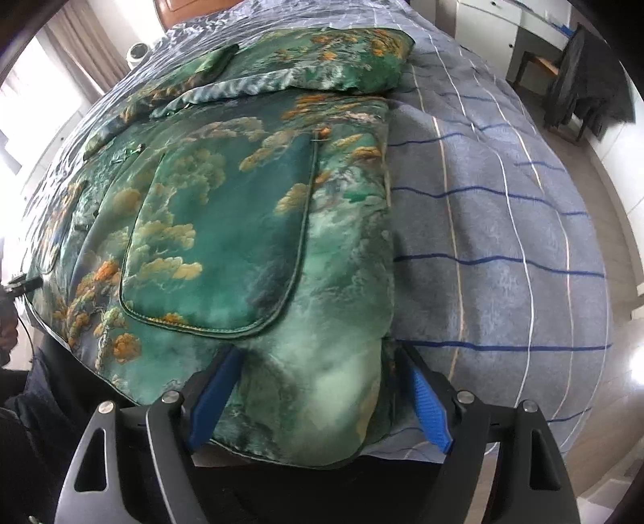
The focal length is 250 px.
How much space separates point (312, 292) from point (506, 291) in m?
0.108

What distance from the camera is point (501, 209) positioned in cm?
12.4

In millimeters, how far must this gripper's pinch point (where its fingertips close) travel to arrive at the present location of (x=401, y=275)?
61

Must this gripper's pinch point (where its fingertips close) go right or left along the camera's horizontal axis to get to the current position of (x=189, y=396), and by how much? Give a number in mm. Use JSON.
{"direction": "left", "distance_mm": 45}

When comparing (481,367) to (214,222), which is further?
(214,222)

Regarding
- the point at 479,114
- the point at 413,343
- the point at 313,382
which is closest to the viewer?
the point at 313,382

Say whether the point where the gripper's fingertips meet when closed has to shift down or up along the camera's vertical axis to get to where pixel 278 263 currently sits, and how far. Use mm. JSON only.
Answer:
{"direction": "up", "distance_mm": 44}

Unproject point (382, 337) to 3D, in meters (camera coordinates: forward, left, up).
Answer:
(0.098, -0.027, -0.025)

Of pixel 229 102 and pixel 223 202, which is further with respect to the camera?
pixel 229 102

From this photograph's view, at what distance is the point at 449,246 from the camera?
129 mm

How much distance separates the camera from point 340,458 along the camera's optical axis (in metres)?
0.083

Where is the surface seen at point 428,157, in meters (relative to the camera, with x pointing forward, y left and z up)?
(0.153, -0.082, 0.088)

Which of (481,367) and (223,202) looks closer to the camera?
(481,367)

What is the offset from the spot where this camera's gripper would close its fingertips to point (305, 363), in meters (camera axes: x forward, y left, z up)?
(-0.031, 0.006, 0.002)

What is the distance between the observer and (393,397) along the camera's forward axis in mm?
102

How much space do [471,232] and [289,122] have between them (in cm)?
15.1

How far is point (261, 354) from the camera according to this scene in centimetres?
10.5

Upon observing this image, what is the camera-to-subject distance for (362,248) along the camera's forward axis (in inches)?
4.29

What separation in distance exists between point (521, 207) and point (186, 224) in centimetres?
22.7

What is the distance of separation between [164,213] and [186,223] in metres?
0.026

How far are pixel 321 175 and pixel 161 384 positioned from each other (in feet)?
0.496

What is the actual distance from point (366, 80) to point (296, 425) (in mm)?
259

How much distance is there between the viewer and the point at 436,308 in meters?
0.118

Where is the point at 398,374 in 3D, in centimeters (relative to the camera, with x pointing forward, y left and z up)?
(10.5, -3.8, -4.4)

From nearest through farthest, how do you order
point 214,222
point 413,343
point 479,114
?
point 413,343 < point 214,222 < point 479,114

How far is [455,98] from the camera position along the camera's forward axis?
0.181m

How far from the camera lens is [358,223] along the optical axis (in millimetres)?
114
